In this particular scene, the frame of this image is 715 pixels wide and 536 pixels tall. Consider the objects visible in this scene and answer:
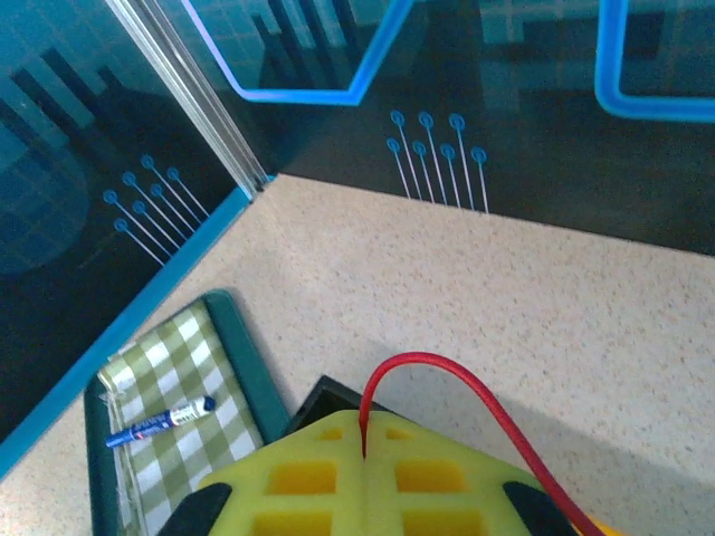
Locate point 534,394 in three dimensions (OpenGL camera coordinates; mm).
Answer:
(152, -106, -377)

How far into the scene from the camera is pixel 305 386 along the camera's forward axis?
46.0 cm

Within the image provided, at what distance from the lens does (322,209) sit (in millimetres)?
635

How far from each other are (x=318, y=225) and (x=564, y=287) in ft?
1.08

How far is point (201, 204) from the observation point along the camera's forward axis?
0.72m

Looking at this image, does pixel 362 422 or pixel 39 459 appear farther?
pixel 39 459

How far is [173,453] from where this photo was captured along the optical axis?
1.488 ft

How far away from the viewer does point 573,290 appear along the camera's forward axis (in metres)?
0.42

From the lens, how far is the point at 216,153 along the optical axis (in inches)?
28.14

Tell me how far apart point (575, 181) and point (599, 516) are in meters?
0.29

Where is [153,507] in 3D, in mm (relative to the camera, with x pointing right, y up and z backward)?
(-201, -230, -423)

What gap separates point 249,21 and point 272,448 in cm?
54.4

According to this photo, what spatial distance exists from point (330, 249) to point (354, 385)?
0.658 ft

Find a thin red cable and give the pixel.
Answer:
(447,362)

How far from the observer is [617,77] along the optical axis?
328mm

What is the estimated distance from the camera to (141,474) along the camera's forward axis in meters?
0.45

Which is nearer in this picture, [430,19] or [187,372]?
[430,19]

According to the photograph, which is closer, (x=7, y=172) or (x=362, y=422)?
(x=362, y=422)
